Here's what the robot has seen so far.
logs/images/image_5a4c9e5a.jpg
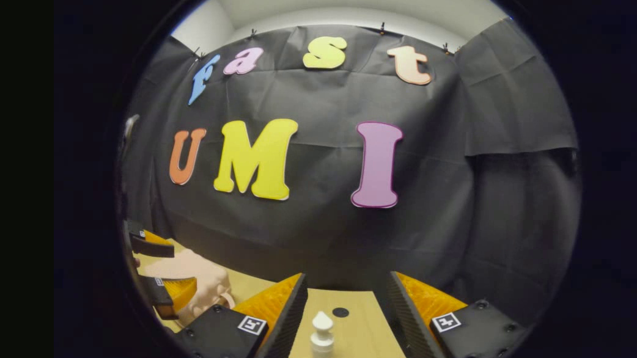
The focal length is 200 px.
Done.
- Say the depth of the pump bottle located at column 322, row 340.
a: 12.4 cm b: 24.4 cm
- b
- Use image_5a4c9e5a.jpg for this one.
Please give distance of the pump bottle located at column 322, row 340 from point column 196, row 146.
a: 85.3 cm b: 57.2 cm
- a
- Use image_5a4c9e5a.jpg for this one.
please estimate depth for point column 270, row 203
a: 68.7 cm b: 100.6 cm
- a
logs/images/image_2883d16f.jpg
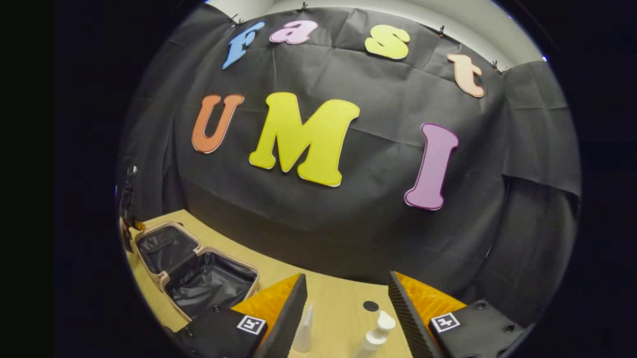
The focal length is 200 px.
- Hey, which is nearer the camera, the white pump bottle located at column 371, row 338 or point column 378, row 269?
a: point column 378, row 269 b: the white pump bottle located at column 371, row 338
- b
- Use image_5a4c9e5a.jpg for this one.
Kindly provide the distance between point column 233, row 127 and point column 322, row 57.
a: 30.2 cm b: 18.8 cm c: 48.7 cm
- c
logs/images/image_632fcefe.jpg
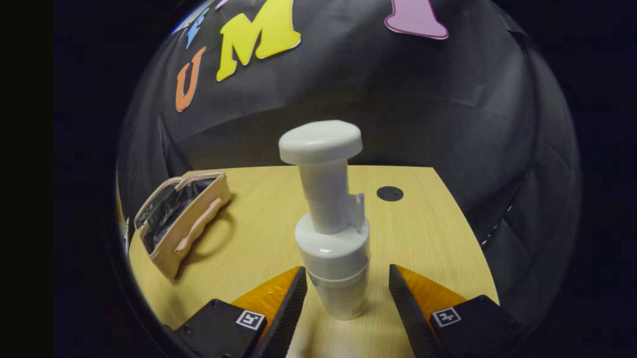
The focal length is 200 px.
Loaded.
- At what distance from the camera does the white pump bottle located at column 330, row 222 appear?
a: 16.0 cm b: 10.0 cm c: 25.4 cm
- b
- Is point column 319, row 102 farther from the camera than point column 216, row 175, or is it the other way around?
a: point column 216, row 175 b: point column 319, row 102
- b
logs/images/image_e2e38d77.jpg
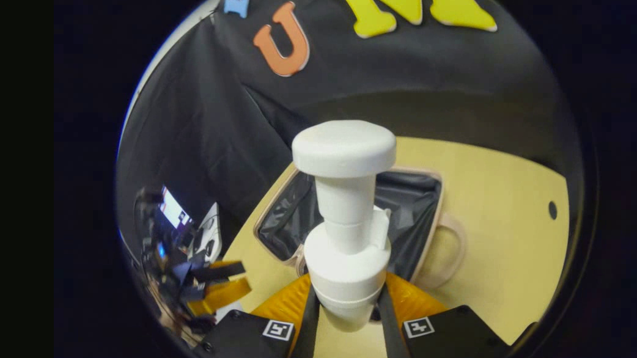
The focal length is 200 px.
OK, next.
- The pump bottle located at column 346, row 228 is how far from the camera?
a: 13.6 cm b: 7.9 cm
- b
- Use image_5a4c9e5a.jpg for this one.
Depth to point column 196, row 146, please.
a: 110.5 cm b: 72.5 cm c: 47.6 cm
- b
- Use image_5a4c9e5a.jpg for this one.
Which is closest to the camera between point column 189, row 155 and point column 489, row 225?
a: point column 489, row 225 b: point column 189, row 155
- a
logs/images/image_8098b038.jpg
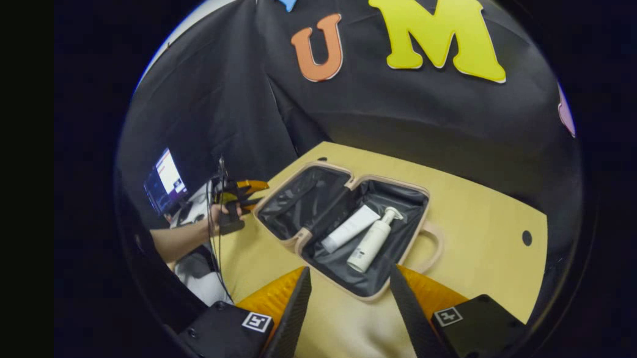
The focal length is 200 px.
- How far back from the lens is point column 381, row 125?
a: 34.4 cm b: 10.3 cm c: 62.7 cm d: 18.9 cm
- c
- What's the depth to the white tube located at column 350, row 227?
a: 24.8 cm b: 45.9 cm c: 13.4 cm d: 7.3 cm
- b
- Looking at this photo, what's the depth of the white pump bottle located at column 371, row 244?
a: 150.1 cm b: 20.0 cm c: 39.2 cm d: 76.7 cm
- c
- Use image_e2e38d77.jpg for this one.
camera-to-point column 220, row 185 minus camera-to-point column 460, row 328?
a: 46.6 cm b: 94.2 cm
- b
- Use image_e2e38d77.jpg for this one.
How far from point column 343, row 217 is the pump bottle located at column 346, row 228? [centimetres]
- 0.6 cm
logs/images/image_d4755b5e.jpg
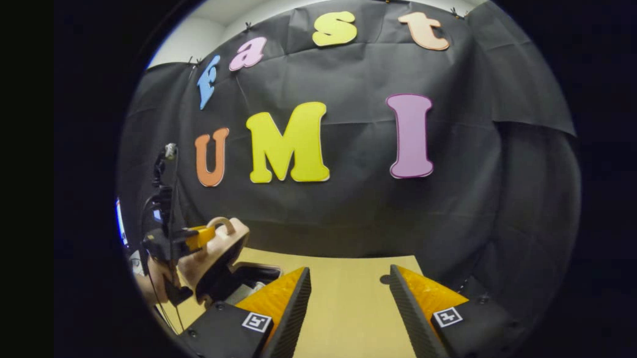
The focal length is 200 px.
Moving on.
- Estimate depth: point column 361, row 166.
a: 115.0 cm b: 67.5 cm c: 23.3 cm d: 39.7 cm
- b
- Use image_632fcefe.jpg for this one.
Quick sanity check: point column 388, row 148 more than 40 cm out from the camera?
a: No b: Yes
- b
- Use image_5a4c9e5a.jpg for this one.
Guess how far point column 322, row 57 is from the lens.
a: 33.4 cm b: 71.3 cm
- b
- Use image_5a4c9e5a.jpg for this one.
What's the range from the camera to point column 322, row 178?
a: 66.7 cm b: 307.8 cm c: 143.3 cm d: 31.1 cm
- a
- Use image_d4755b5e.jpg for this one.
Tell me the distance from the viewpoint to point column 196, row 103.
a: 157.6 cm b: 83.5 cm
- b
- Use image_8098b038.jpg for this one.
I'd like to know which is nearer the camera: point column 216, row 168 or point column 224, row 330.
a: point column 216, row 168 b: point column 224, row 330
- b
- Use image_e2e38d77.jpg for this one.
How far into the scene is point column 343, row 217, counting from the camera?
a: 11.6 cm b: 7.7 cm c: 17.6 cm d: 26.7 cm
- b
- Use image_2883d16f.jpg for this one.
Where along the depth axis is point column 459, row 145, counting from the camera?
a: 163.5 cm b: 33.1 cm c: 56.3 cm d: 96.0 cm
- c
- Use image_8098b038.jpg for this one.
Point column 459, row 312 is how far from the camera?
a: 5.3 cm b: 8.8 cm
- a
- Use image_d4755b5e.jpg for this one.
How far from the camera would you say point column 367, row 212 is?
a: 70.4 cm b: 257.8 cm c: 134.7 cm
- a
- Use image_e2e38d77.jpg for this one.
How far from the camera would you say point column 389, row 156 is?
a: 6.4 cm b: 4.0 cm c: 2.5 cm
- a
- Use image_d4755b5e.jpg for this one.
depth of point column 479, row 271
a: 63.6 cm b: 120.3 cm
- a
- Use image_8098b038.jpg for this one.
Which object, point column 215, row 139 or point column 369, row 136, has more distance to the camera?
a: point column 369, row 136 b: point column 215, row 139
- b
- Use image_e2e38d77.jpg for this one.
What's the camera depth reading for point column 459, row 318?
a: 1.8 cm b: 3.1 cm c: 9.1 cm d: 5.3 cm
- d
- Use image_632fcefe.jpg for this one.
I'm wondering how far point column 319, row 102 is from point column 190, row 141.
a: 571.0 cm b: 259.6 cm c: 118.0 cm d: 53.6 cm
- d
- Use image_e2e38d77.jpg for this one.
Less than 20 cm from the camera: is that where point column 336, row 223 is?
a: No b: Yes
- b
